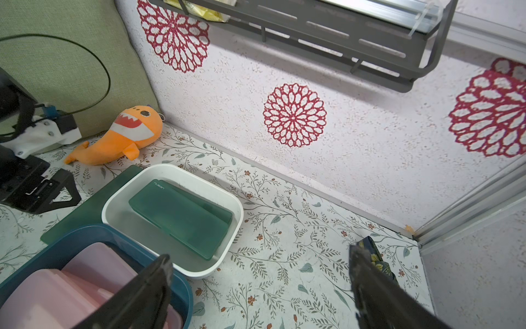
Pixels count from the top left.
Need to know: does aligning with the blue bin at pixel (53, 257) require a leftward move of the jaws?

yes

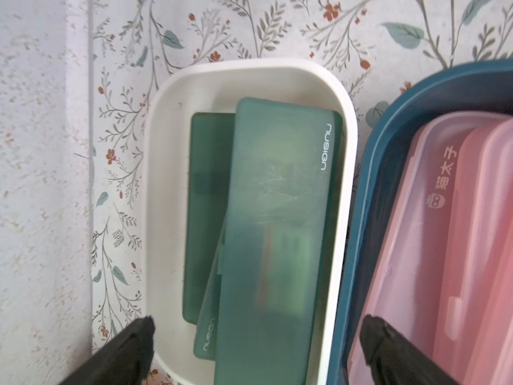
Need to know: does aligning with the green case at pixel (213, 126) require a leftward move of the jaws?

yes

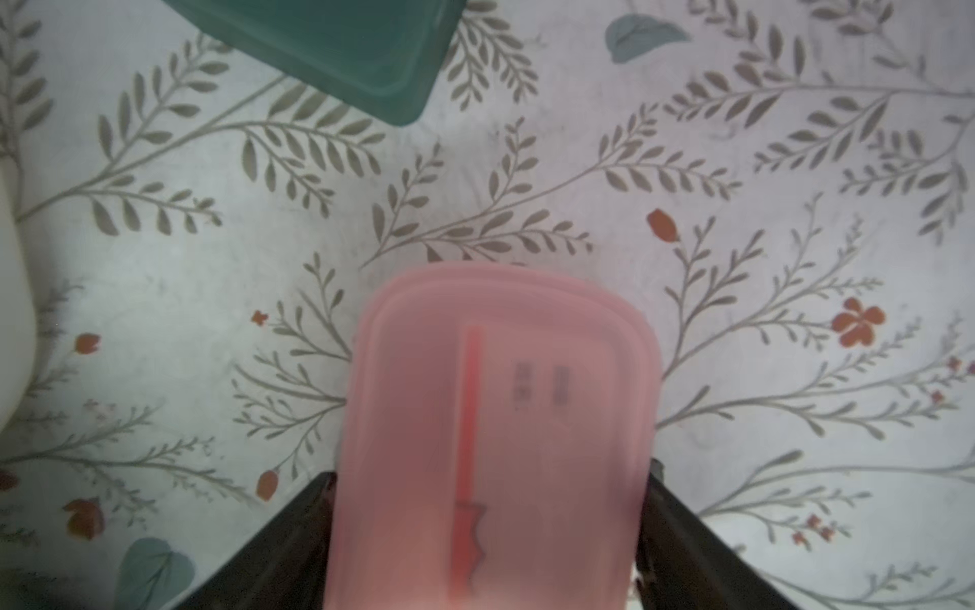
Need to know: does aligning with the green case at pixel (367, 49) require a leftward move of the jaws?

yes

